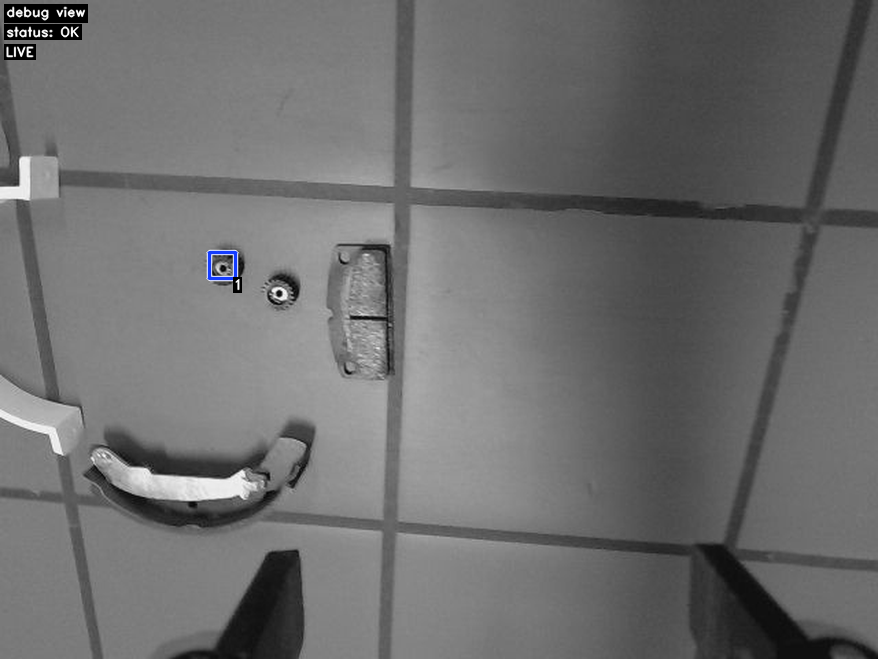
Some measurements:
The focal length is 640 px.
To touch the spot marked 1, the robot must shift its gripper 15.3 centimetres left, 7.1 centimetres up and 25.0 centimetres forward.
